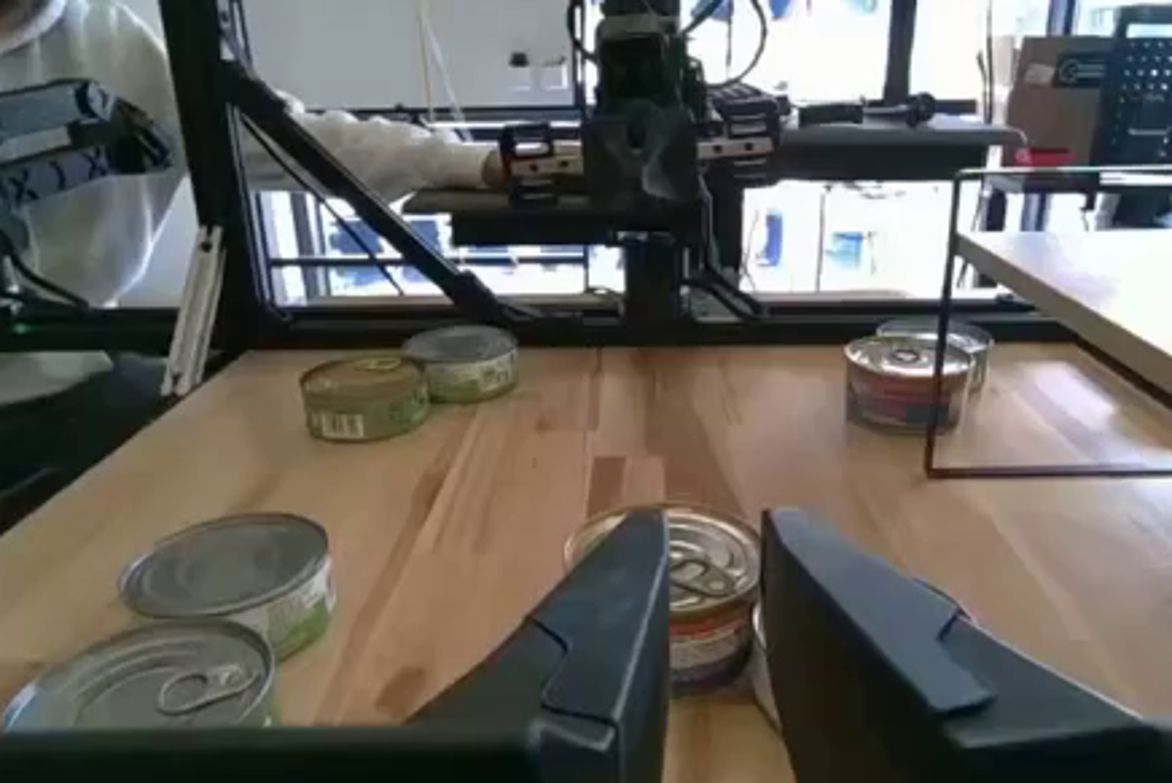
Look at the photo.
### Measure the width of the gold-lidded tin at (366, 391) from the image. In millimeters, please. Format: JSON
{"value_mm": 80}

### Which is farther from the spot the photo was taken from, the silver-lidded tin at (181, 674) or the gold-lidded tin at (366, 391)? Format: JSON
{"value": "gold-lidded tin"}

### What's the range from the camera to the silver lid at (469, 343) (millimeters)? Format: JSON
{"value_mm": 674}

